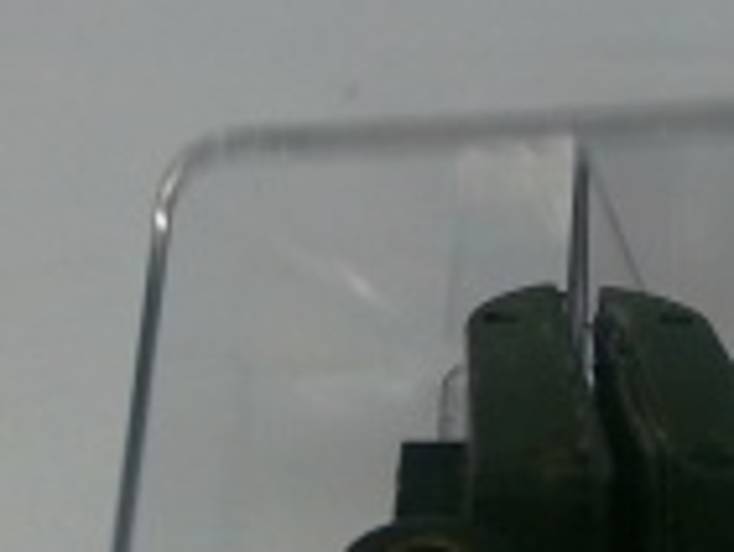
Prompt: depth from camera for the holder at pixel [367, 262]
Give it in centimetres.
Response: 22.0

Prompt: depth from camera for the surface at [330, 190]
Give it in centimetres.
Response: 22.6

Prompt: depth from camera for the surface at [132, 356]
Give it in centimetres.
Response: 23.3

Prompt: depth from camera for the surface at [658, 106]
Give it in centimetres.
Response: 20.6

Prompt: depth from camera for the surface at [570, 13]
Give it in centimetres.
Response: 21.6

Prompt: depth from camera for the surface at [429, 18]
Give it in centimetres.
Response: 22.7

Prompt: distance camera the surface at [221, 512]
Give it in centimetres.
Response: 21.8

